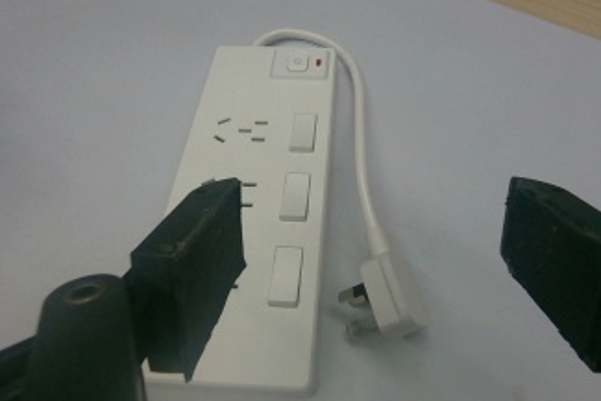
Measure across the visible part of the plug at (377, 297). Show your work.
Real size ≈ 3.4 cm
Endpoints: (366, 262), (391, 336)
Size in pixels = √((391 − 366)² + (336 − 262)²) = 78 px
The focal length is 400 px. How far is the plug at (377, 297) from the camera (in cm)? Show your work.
Depth = focal length × real size ÷ size in pixels = 400 × 3.4 ÷ 78 = 17.4 cm
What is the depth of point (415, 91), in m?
0.288
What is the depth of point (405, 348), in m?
0.197
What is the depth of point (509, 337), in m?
0.199
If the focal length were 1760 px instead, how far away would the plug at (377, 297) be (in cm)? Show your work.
Depth = focal length × real size ÷ size in pixels = 1760 × 3.4 ÷ 78 = 76.7 cm
